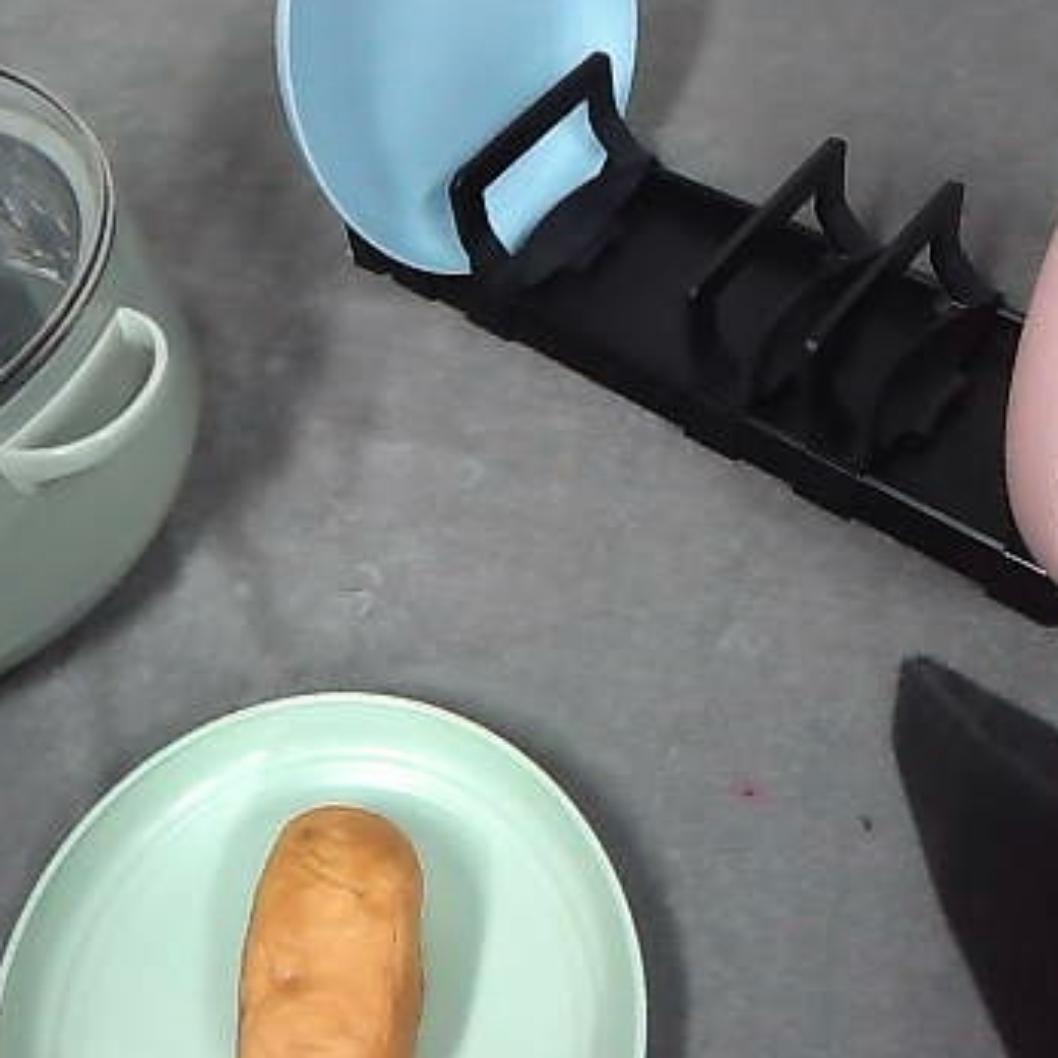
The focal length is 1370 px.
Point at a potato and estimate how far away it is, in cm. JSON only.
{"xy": [333, 961], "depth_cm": 39.2}
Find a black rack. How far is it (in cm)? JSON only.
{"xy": [812, 394], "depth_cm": 50.5}
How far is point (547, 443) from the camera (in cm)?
57.1
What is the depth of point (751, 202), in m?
0.612
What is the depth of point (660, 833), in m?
0.456
